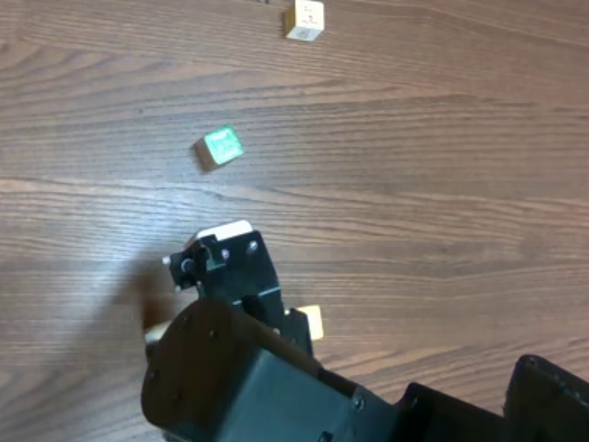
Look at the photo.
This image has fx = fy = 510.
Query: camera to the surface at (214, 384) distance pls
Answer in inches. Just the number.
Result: 7.1
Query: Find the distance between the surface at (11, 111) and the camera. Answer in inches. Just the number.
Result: 16.2
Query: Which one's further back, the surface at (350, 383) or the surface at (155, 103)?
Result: surface at (155, 103)
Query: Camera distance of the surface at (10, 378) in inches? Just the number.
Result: 15.4
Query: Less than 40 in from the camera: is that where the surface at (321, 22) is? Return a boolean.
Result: true
